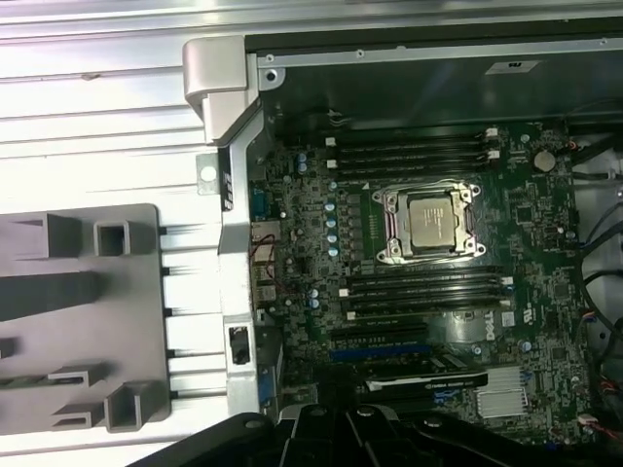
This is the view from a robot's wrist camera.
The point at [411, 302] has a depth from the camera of 14.0 in.
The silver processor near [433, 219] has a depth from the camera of 13.9 in.
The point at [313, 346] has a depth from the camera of 13.9 in.
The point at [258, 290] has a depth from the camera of 13.3 in.
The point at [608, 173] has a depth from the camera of 14.6 in.
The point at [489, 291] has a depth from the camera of 14.0 in.
